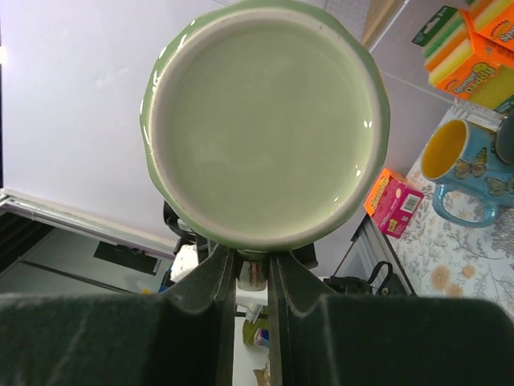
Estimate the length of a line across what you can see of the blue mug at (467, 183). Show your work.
Real size: about 13.4 cm
Edge pixels: (467, 121), (467, 226)
Apparent size = 226 - 121 = 105 px
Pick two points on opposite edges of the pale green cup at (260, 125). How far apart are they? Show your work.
Real size: about 7.7 cm
Edge pixels: (141, 125), (389, 125)
Apparent size = 389 - 141 = 248 px
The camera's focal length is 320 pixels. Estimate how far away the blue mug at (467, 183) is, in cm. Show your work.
Distance = focal length * real size / apparent size = 320 * 13.4 / 105 = 40.8 cm
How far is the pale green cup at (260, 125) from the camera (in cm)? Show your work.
Distance = focal length * real size / apparent size = 320 * 7.7 / 248 = 9.9 cm
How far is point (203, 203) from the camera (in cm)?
10.1
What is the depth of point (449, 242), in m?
0.503
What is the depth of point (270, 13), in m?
0.088
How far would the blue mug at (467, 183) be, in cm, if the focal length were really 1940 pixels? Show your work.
Distance = focal length * real size / apparent size = 1940 * 13.4 / 105 = 247.6 cm
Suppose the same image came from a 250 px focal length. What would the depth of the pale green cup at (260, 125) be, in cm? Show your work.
Distance = focal length * real size / apparent size = 250 * 7.7 / 248 = 7.8 cm
